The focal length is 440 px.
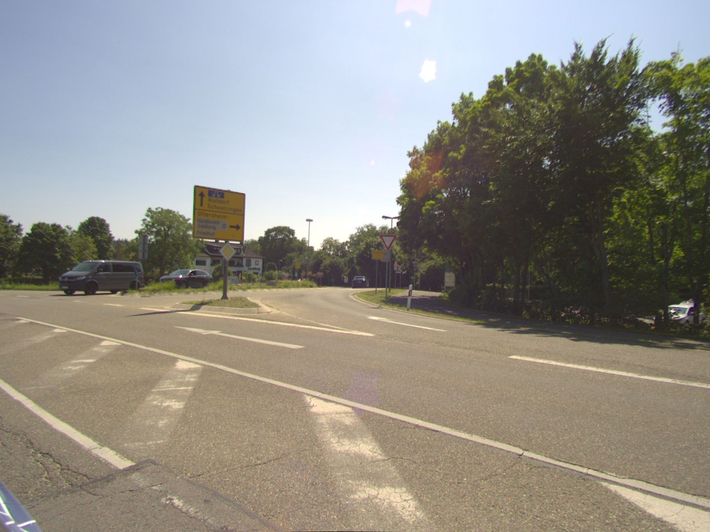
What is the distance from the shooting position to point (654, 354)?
8120 mm

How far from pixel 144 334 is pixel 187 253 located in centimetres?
5718

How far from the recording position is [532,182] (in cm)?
1723

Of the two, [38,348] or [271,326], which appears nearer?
[38,348]

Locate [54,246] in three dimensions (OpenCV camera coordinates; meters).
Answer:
(-44.98, -2.82, 65.04)

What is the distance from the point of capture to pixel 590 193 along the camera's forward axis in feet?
55.1

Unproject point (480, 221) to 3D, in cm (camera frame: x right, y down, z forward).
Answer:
(544, -188, 1943)

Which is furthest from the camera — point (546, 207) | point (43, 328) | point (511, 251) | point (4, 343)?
point (511, 251)

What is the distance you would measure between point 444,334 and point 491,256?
1586 centimetres

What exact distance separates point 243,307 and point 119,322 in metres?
3.68

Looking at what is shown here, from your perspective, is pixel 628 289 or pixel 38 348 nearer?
pixel 38 348

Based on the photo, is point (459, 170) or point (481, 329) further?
point (459, 170)

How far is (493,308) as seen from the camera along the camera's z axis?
915 inches

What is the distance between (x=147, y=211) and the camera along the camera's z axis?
198 feet

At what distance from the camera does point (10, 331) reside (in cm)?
1027

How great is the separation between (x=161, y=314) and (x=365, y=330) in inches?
294

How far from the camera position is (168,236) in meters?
60.9

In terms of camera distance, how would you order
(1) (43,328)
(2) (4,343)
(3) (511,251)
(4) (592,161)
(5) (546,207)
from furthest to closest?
(3) (511,251) > (5) (546,207) > (4) (592,161) > (1) (43,328) > (2) (4,343)

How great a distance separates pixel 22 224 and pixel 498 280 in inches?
2982

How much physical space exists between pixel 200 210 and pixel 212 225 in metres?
0.75

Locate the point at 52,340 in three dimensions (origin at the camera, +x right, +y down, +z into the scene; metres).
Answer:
(-6.16, 1.48, 8.83)

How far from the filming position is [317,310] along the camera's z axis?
601 inches

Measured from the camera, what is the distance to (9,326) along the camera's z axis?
1115 cm
